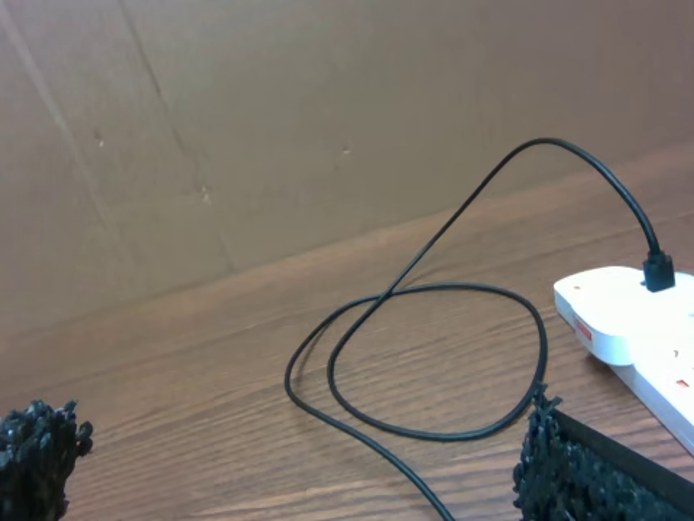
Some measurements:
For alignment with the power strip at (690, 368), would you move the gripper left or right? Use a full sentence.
To bring the tool in line with the power strip at (690, 368), nudge it right.
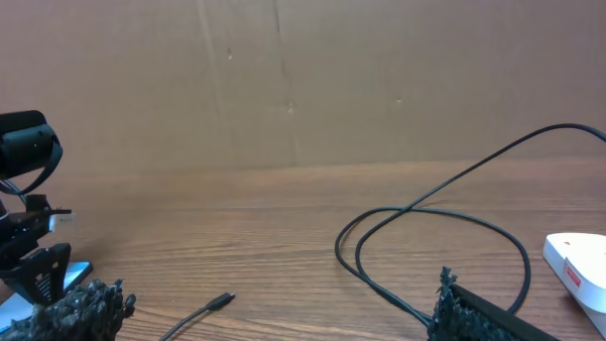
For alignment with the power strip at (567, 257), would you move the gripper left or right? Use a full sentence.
To bring the tool in line with the power strip at (567, 257), nudge it right.
